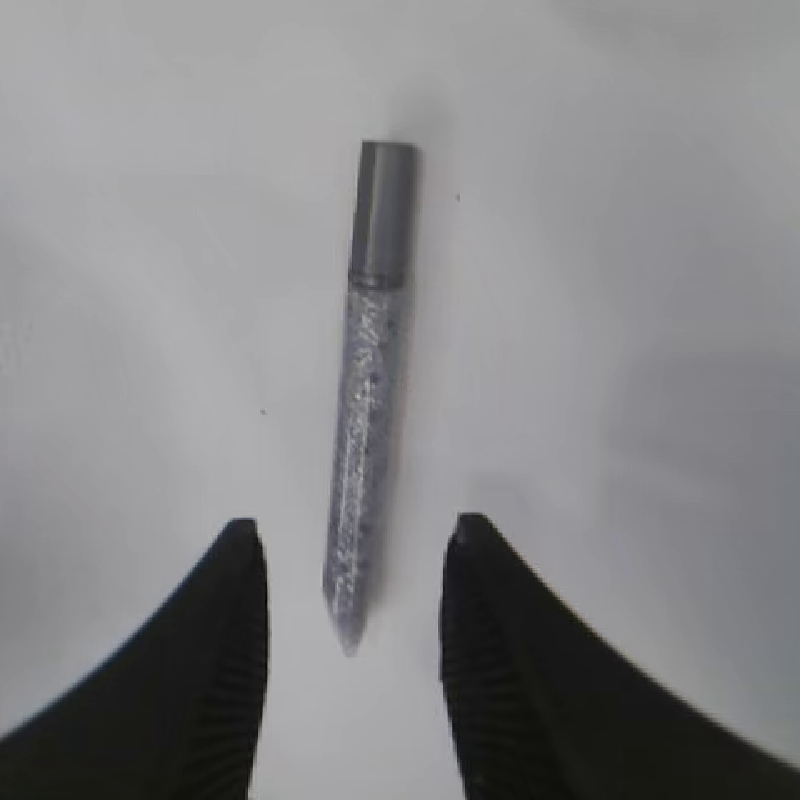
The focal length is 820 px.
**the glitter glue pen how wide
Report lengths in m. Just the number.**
0.016

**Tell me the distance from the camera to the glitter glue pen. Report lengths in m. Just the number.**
0.200

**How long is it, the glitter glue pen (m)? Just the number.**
0.137

